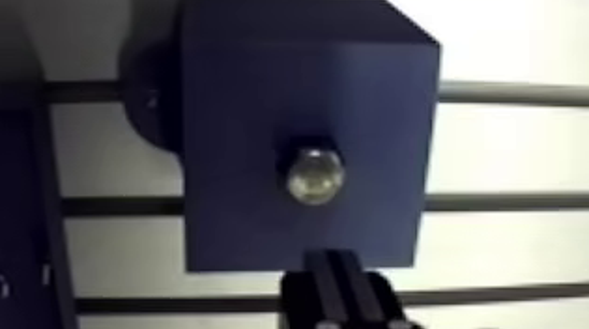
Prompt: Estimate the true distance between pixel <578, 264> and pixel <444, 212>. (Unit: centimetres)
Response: around 8.2 centimetres

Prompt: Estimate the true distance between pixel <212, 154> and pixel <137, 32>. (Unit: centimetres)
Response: around 7.6 centimetres

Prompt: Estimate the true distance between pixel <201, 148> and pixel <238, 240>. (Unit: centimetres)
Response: around 3.2 centimetres

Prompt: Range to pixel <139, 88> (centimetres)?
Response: around 25.8 centimetres

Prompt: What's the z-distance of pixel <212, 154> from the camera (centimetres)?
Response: around 20.6 centimetres

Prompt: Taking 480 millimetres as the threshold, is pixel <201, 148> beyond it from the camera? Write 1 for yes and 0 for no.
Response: 0

